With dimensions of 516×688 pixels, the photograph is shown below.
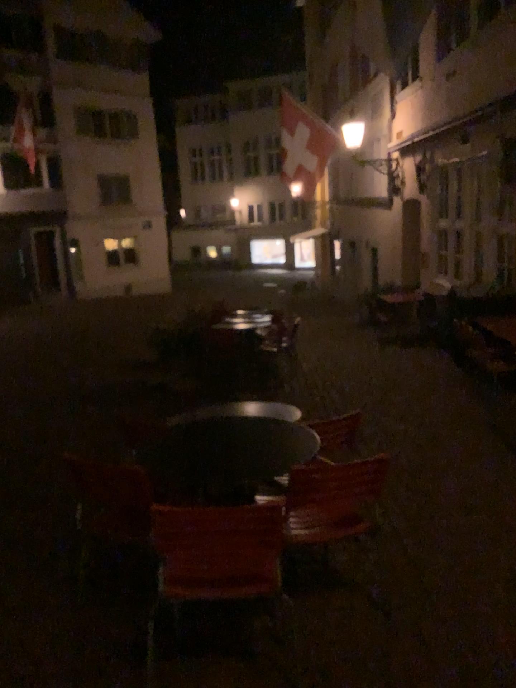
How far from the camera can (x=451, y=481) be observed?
390 cm

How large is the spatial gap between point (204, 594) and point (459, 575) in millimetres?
1414

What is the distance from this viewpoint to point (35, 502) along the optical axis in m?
3.74

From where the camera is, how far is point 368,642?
7.69 feet

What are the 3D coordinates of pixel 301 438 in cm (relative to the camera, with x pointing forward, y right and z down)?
(255, 19, 45)

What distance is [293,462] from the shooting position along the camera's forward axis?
2.36m

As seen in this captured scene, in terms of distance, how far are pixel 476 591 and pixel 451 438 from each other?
2.18m

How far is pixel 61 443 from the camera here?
195 inches

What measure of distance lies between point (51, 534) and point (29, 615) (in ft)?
2.53

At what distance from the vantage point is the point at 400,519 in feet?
11.2

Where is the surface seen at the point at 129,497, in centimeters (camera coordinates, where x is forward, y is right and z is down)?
(235, -52, 65)

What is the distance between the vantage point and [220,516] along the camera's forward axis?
1878mm

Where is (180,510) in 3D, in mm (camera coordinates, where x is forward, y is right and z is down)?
(1877, -248, 564)

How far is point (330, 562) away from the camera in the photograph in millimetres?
2973

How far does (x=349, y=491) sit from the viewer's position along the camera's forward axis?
2398 mm
